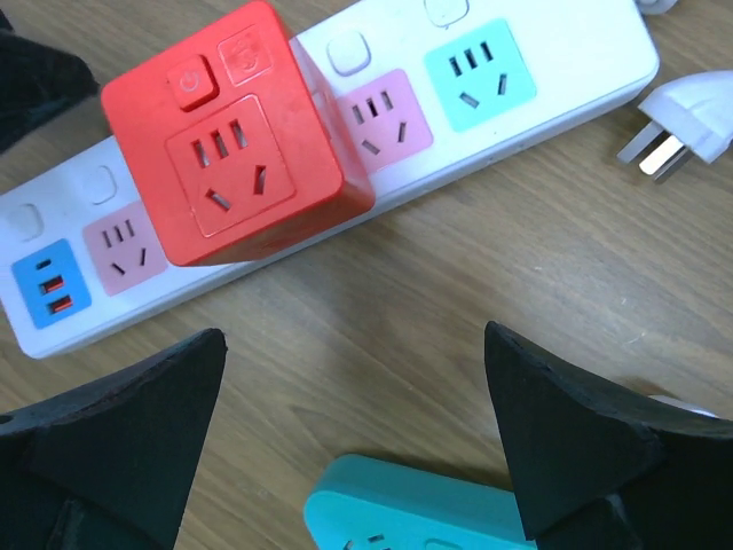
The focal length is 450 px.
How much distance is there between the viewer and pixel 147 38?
0.226 m

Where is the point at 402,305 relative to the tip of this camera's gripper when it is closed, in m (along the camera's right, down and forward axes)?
(0.021, -0.007, 0.063)

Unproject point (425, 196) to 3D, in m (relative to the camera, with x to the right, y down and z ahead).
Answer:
(0.026, -0.037, 0.208)

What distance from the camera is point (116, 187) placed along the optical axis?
20.2cm

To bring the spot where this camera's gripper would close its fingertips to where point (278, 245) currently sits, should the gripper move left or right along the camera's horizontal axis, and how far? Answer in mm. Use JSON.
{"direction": "left", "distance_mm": 28}

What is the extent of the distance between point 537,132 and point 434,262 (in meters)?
0.070

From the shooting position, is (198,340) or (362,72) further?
(362,72)

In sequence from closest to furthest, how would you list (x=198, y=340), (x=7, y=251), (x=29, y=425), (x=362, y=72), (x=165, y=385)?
(x=29, y=425) < (x=165, y=385) < (x=198, y=340) < (x=362, y=72) < (x=7, y=251)

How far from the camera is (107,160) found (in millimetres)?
202

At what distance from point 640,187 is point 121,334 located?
26.0 centimetres

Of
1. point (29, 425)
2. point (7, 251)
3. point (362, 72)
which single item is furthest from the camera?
point (7, 251)

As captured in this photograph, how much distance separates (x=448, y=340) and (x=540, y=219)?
0.224ft

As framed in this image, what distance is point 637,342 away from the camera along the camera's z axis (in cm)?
19.6

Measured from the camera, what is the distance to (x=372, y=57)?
0.175 meters

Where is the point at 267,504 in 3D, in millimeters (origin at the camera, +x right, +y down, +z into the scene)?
(-51, 115, 228)

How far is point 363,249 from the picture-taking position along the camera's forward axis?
8.41 inches

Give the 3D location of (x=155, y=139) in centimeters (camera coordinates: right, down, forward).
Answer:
(-6.2, -4.1, 13.1)

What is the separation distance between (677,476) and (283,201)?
0.105 m

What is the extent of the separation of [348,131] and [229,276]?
0.277 feet

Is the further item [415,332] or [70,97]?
[415,332]

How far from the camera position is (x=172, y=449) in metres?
0.110

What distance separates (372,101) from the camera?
6.91 inches

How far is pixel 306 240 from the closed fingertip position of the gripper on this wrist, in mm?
65

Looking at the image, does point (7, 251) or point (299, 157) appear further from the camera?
point (7, 251)

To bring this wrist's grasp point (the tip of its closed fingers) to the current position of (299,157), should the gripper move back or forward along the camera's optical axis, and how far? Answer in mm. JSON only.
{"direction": "back", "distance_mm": 25}

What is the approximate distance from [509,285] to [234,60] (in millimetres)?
143

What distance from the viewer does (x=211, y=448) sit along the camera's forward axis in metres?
0.232
